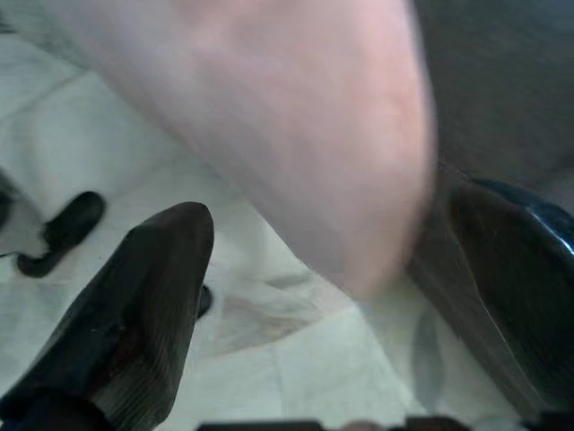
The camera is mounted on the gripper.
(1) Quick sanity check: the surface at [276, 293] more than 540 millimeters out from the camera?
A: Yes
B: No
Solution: A
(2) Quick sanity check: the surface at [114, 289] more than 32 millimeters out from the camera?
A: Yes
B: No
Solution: A
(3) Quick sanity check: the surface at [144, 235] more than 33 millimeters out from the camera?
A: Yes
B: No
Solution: A
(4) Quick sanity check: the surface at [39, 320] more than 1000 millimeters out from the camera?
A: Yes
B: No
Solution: B
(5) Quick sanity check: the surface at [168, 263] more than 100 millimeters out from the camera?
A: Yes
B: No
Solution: B
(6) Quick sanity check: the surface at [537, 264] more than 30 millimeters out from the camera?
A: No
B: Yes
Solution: B
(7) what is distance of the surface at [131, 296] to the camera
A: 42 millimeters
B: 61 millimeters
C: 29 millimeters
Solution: B
